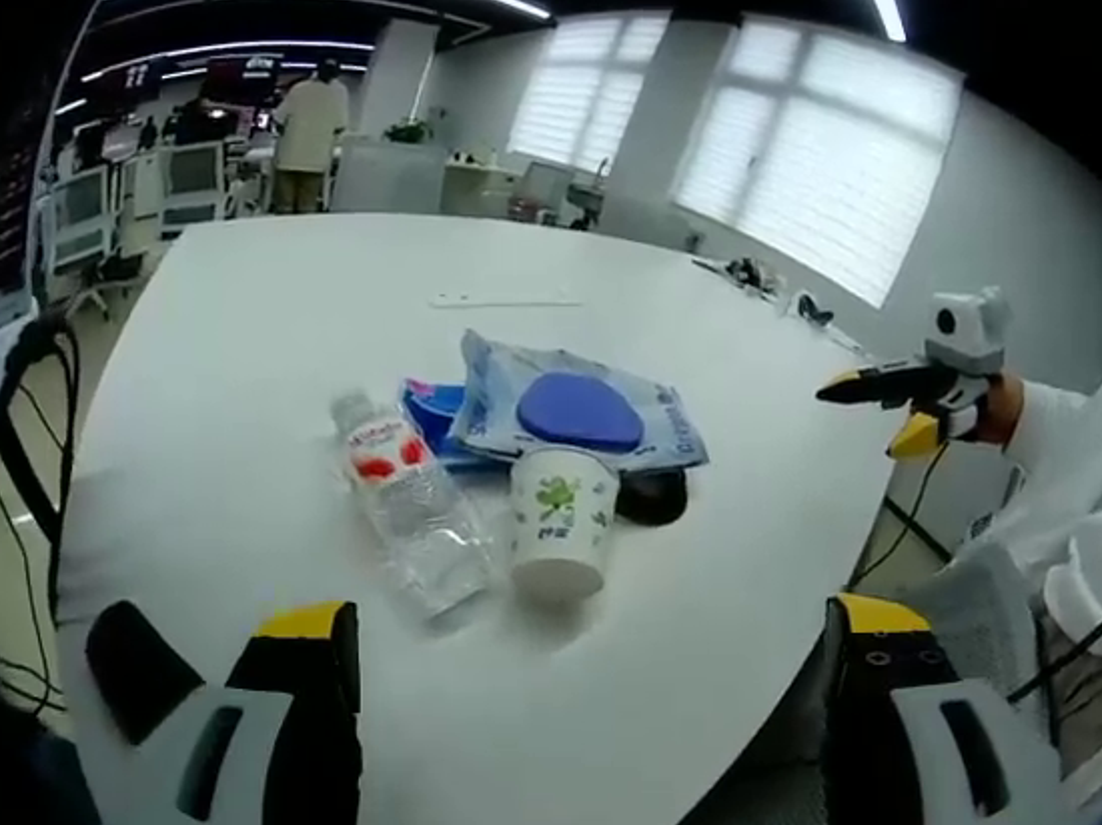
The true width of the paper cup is 0.06 meters.
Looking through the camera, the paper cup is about 0.25 meters away.
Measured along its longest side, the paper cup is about 0.10 meters.
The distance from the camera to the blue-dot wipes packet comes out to 0.31 meters.
